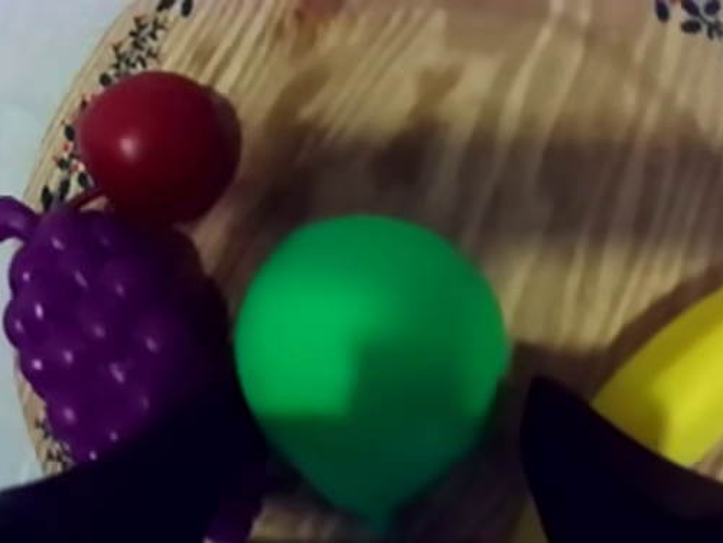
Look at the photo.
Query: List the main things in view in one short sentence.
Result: A red fruit, purple grapes, a green pear-like toy and a yellow object sit on a round wooden board, with dark gripper fingers at the bottom.
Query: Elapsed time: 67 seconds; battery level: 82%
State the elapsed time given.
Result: 67 seconds
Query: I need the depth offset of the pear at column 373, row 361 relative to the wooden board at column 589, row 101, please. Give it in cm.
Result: Approx. -5cm.
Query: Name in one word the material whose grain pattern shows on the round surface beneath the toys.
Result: Wood
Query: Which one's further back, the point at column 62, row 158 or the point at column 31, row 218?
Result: The point at column 62, row 158.
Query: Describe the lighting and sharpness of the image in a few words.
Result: Dim, shadowy and slightly blurry
